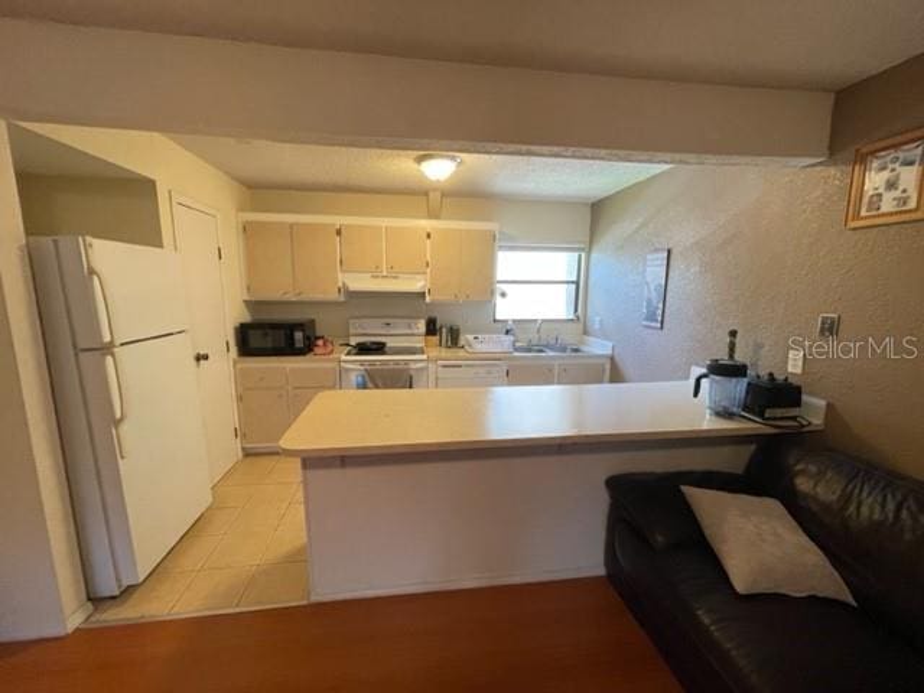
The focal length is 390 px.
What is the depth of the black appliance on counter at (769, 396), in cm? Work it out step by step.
Endpoints: (744, 396), (802, 396)
Physical span: about 28.7 cm
Span in the image = 802 - 744 = 58 px
Depth = focal length * physical span / span in the image = 390 * 28.7 / 58 = 193.0 cm
